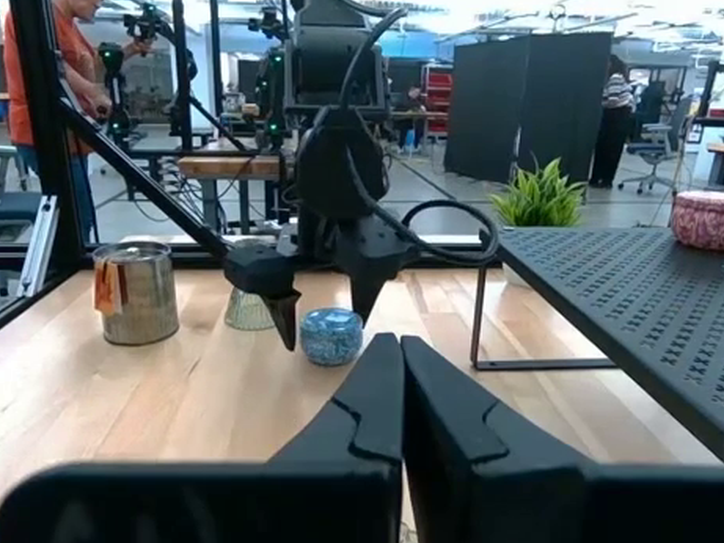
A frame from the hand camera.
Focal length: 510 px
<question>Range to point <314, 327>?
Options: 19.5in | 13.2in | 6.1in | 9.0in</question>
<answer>19.5in</answer>
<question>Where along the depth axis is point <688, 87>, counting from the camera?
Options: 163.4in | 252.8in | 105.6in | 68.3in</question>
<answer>163.4in</answer>
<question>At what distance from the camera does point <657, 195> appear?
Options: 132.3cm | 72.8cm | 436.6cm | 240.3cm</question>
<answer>436.6cm</answer>
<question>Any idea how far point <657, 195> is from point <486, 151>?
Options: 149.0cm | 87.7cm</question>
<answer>149.0cm</answer>
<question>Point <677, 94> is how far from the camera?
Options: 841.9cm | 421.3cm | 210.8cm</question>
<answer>421.3cm</answer>
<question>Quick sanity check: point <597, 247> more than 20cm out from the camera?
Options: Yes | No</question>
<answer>Yes</answer>
